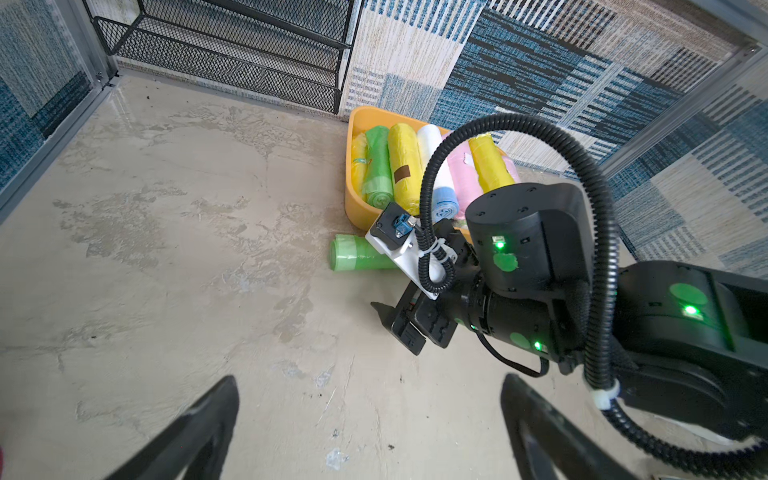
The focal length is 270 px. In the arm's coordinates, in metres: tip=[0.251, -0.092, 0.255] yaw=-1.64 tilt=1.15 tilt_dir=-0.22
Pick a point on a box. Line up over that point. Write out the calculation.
Box: at (355, 203)
Spot straight below the gripper: (297, 428)
Gap right in the picture ≈ 0.034 m
Gap up in the picture ≈ 0.245 m
Picture right, in the arm's axes = (cos(yaw), sin(yaw)) = (cos(-1.64), sin(-1.64)) = (-0.069, -0.998)
Picture up, in the arm's axes = (-sin(yaw), cos(yaw)) = (0.998, -0.069)
Move = gap right × picture right + gap up × picture up = 0.034 × (-0.069, -0.998) + 0.245 × (0.998, -0.069) = (0.242, -0.051) m
New position = tip + move = (0.251, -0.092) + (0.242, -0.051) = (0.493, -0.143) m
Distance to move = √(0.242² + (-0.051)²) = 0.247 m
Lined up already (within 0.02 m)? 0.247 ≥ 0.02, so no
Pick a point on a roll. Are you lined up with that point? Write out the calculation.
Roll: at (358, 257)
Spot straight below the gripper: (297, 428)
Gap right in the picture ≈ 0.048 m
Gap up in the picture ≈ 0.181 m
Picture right, in the arm's axes = (cos(yaw), sin(yaw)) = (cos(-1.64), sin(-1.64)) = (-0.069, -0.998)
Picture up, in the arm's axes = (-sin(yaw), cos(yaw)) = (0.998, -0.069)
Move = gap right × picture right + gap up × picture up = 0.048 × (-0.069, -0.998) + 0.181 × (0.998, -0.069) = (0.177, -0.060) m
New position = tip + move = (0.251, -0.092) + (0.177, -0.060) = (0.428, -0.152) m
Distance to move = √(0.177² + (-0.060)²) = 0.187 m
Lined up (within 0.02 m)? 0.187 ≥ 0.02, so no
